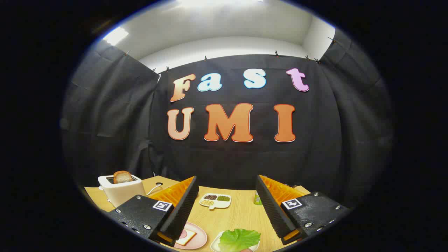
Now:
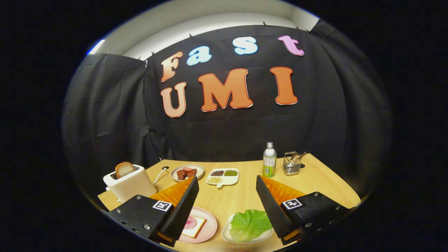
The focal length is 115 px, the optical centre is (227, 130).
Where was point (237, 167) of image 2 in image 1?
[230, 194]
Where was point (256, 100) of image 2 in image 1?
[256, 136]
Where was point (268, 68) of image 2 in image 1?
[272, 105]
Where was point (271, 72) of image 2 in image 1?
[274, 110]
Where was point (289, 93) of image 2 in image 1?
[288, 131]
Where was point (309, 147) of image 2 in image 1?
[301, 180]
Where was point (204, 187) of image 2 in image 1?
[197, 207]
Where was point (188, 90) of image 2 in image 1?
[194, 116]
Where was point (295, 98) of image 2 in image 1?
[293, 136]
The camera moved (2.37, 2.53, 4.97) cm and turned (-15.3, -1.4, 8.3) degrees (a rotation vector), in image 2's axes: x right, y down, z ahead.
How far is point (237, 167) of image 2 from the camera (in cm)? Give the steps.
Same point in image 1: (230, 194)
Lens distortion: too large to triangulate
Estimated depth ≈ 63.1 cm
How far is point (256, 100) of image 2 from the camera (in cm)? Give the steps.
Same point in image 1: (256, 136)
Lens distortion: too large to triangulate
Estimated depth ≈ 72.5 cm
